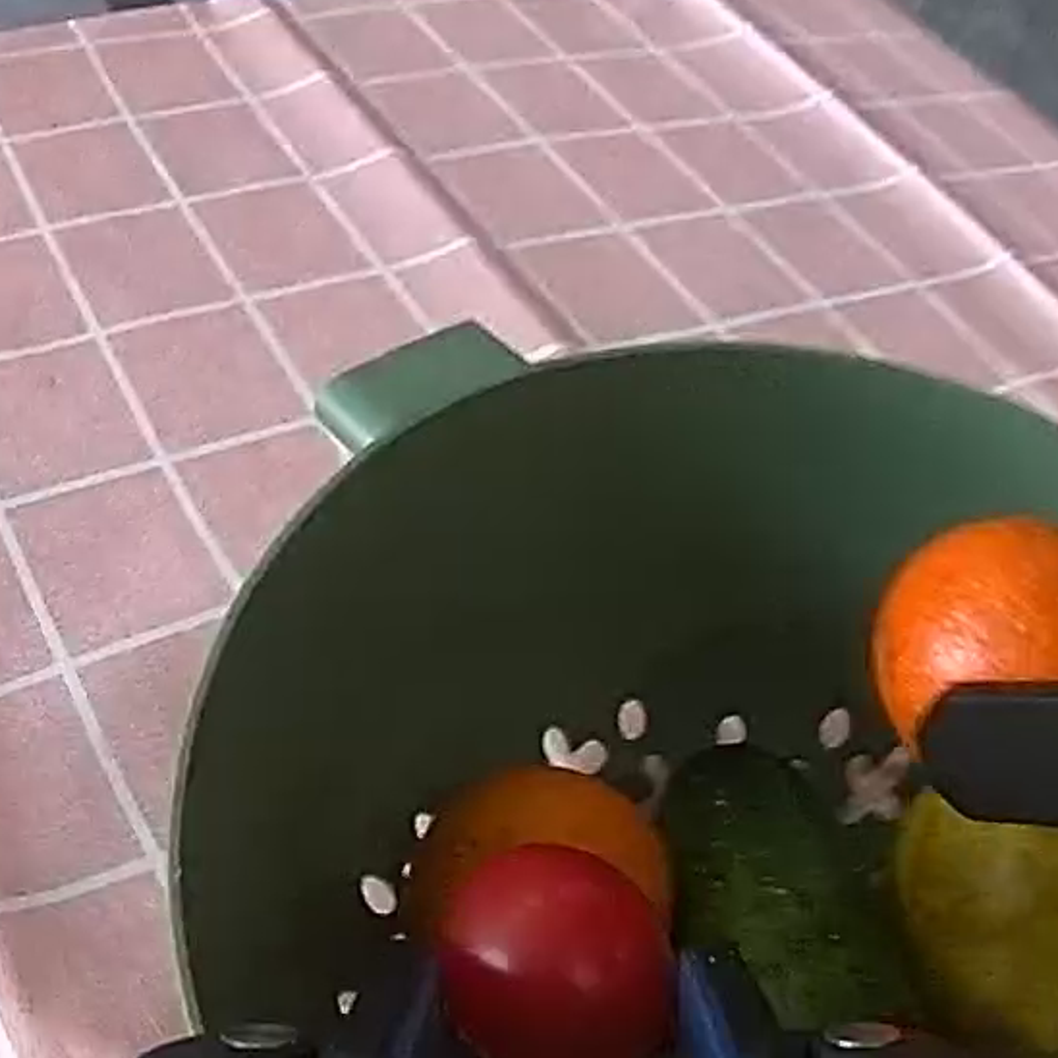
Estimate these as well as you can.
### Give the depth of the cherry tomato at pixel (553, 958) relative to the camera. Give it in centimetres.
The estimated depth of the cherry tomato at pixel (553, 958) from the camera is 13.8 cm.

### How wide should I open the fingers to get around the cherry tomato at pixel (553, 958) in centimetres?
The breadth of the cherry tomato at pixel (553, 958) is about 2.6 cm.

